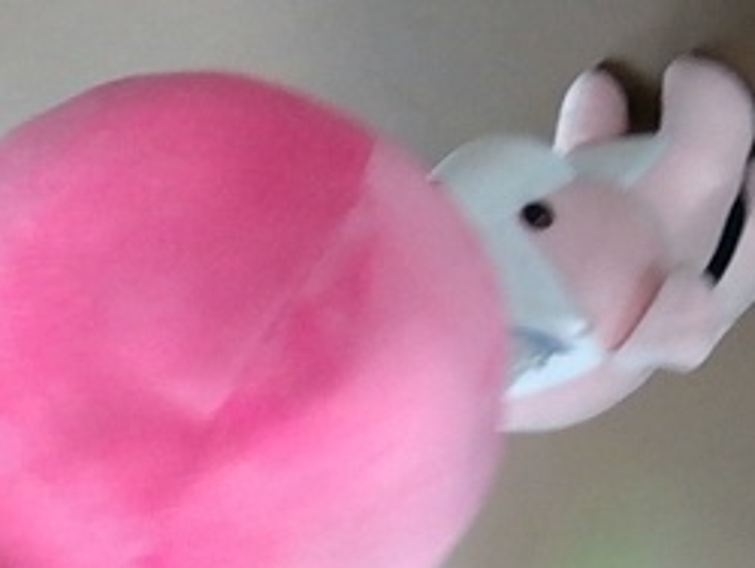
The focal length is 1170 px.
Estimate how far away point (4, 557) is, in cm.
29.5
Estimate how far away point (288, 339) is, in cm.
29.6
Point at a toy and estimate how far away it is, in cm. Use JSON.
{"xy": [173, 439], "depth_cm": 29.0}
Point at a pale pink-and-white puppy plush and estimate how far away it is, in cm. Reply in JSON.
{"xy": [626, 246], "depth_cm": 41.6}
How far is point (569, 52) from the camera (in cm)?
52.1
